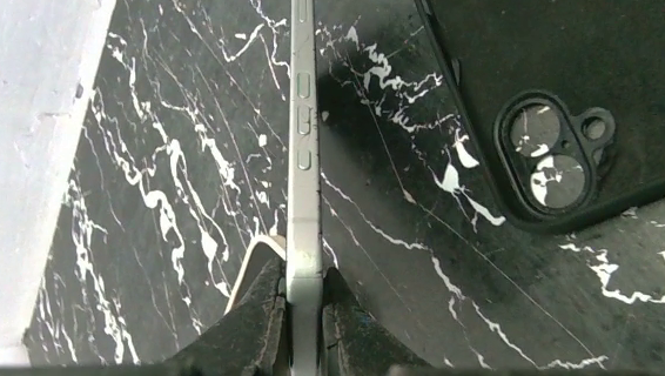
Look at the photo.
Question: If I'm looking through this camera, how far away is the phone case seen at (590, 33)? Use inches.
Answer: Looks like 5.8 in.

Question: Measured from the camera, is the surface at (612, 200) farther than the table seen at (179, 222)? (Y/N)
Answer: N.

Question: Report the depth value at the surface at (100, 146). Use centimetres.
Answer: I'd estimate 44.7 cm.

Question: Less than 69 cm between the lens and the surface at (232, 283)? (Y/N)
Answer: Y.

